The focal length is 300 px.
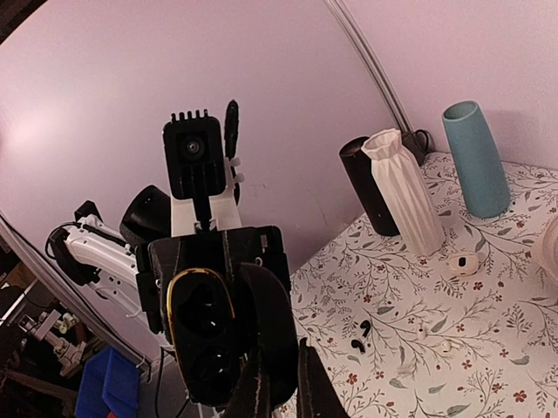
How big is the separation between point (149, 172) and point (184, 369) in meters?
0.627

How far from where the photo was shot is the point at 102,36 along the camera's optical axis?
52.5 centimetres

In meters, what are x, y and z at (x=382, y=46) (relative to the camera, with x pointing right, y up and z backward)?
(0.267, 0.420, -0.670)

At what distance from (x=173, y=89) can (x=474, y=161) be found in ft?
2.070

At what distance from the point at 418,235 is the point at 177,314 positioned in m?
0.492

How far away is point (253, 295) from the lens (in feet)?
0.304

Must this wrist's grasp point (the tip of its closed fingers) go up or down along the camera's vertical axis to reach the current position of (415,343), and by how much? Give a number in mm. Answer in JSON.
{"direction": "down", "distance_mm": 156}

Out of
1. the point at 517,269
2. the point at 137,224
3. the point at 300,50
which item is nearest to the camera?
the point at 137,224

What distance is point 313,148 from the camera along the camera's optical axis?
754 mm

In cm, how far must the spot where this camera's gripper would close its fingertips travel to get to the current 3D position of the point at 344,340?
44.1

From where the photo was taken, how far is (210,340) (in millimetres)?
93

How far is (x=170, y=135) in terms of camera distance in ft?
0.542

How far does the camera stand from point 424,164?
76.1 centimetres

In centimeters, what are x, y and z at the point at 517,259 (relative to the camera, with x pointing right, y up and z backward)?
(38.6, -8.6, -37.2)

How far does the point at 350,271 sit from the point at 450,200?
0.894ft

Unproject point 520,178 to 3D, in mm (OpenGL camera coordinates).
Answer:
(510, 60, -485)

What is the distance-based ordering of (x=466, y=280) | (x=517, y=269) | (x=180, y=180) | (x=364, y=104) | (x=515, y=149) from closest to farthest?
(x=180, y=180), (x=517, y=269), (x=466, y=280), (x=515, y=149), (x=364, y=104)

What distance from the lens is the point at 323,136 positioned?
2.481 feet

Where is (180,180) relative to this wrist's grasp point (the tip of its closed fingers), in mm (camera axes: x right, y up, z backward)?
(-62, 69, -81)

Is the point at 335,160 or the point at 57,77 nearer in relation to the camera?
the point at 57,77

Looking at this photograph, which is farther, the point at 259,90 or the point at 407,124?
the point at 407,124

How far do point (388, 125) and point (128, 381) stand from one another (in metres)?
1.034

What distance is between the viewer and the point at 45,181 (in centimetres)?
55.6

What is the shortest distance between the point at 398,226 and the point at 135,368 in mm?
793

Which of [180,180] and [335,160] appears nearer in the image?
[180,180]

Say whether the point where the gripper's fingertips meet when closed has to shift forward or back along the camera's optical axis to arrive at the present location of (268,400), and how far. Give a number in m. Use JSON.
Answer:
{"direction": "back", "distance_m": 0.027}

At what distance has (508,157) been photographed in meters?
0.537
